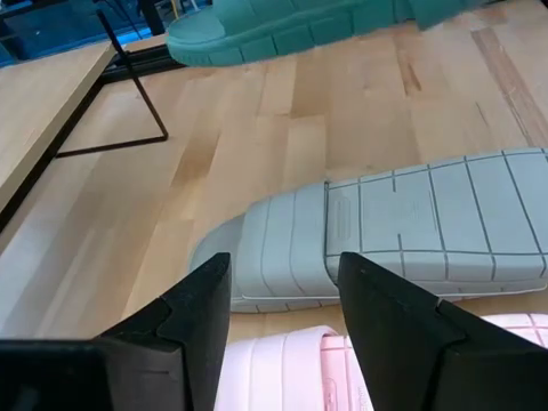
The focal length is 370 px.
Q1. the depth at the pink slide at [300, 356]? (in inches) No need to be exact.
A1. 9 in or so.

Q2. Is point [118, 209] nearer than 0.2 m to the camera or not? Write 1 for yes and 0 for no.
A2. 0

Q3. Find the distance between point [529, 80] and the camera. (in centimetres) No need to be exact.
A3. Roughly 44 cm from the viewpoint.

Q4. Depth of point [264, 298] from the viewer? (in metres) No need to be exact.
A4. About 0.28 m from the camera.

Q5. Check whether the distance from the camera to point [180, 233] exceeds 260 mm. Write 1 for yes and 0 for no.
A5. 1

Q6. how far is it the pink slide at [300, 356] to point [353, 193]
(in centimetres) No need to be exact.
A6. Somewhere around 14 cm.

